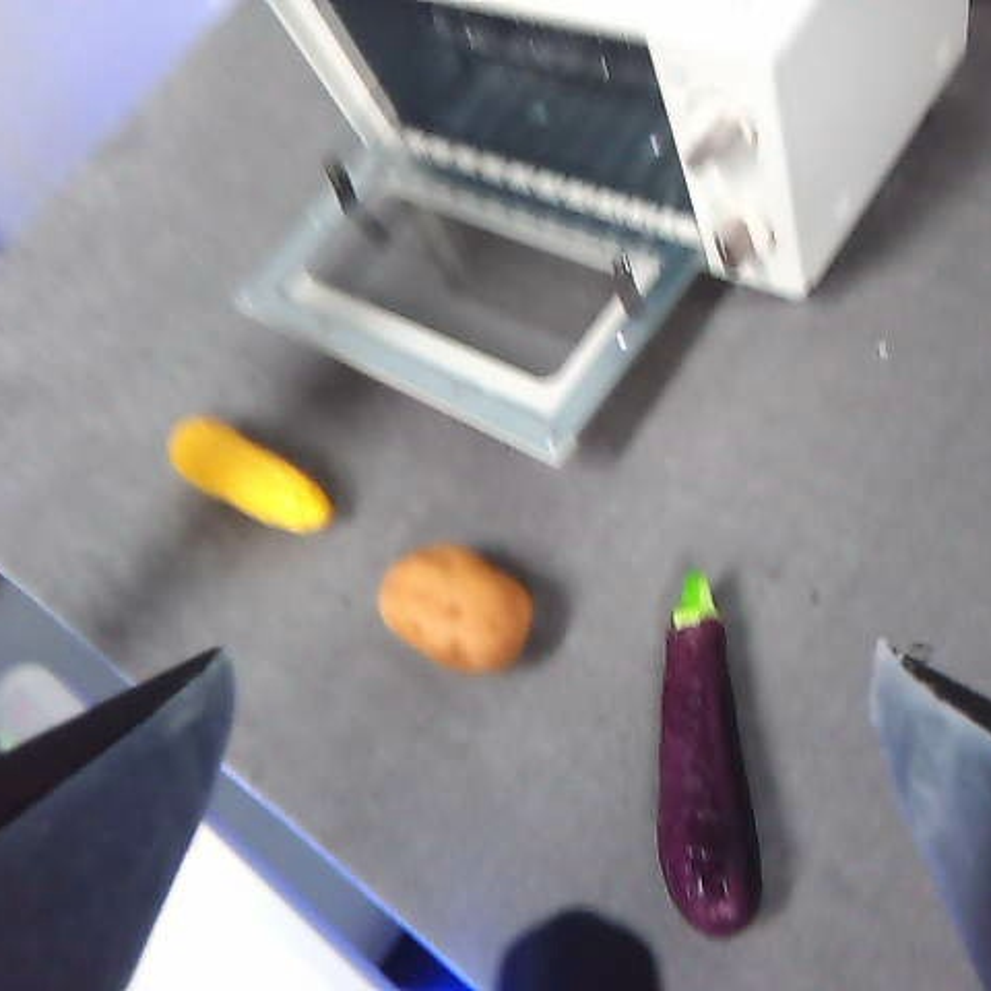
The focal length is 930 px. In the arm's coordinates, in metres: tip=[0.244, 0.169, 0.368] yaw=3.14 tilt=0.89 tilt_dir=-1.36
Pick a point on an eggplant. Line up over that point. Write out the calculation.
Eggplant: pixel (705, 766)
Going straight down, the gripper lands at: (743, 892)
Gap right in the image ≈ -0.013 m
Gap up in the image ≈ 0.055 m
Image right, in the arm's axes = (cos(yaw), sin(yaw)) = (cos(3.14), sin(3.14)) = (-1.000, 0.002)
Image up, in the arm's axes = (-sin(yaw), cos(yaw)) = (-0.002, -1.000)
Move = gap right · image right + gap up · image up = -0.013 · (-1.000, 0.002) + 0.055 · (-0.002, -1.000) = (0.013, -0.055) m
Target = tip + move = (0.244, 0.169) + (0.013, -0.055) = (0.257, 0.114) m
Length of the move = √(0.013² + (-0.055)²) = 0.057 m
Lined up to begin with (within 0.02 m)? 0.057 ≥ 0.02, so no
